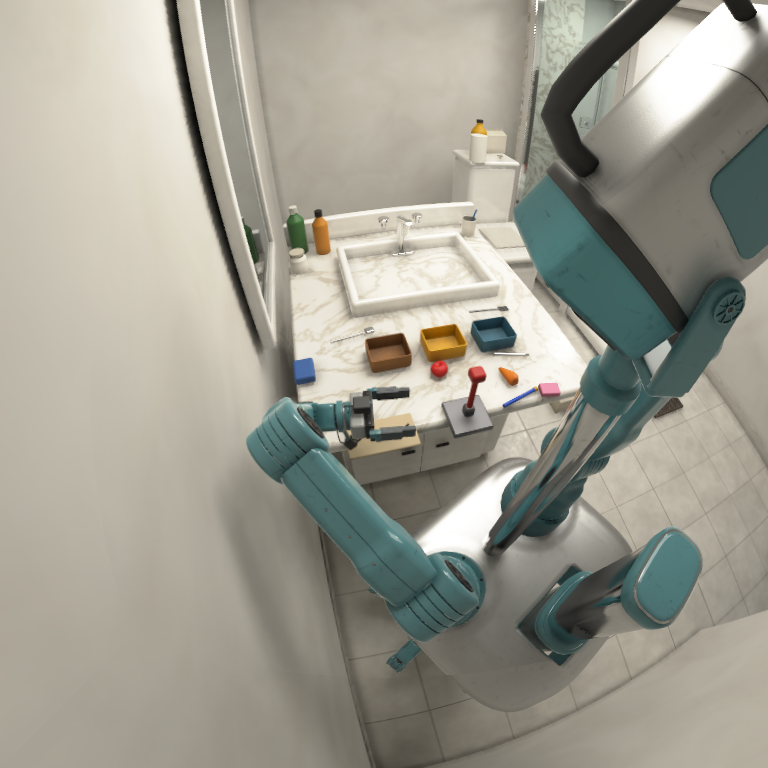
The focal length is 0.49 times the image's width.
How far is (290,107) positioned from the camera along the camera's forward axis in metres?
2.11

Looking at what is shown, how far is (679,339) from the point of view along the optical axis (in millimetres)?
183

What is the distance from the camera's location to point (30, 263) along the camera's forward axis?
0.18m

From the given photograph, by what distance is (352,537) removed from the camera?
46.7cm

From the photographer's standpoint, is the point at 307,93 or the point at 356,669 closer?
the point at 356,669

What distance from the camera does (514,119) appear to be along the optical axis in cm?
245.9

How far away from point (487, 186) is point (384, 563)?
2.49 metres

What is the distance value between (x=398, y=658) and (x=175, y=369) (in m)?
1.22

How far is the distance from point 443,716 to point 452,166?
3593 millimetres

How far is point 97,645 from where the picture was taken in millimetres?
165

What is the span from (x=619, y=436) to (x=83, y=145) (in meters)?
0.81

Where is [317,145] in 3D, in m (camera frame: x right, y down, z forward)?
(-0.501, -1.795, 2.391)

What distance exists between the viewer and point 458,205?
1.60 m

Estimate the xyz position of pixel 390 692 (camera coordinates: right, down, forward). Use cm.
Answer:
(2.6, 125.3, 115.7)

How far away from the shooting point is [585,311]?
189 mm

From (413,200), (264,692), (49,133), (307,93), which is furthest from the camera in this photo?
(413,200)

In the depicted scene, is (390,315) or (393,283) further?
(393,283)

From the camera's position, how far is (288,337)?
6.561 feet

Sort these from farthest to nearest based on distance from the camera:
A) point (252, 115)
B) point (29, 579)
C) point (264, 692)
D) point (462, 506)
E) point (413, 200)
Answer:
point (413, 200)
point (252, 115)
point (462, 506)
point (264, 692)
point (29, 579)

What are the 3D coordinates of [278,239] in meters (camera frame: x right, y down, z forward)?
(-0.696, -0.954, 2.277)

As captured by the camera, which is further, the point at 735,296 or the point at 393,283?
the point at 393,283

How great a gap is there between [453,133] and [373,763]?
3.88 meters

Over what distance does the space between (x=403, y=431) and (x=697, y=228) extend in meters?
0.67
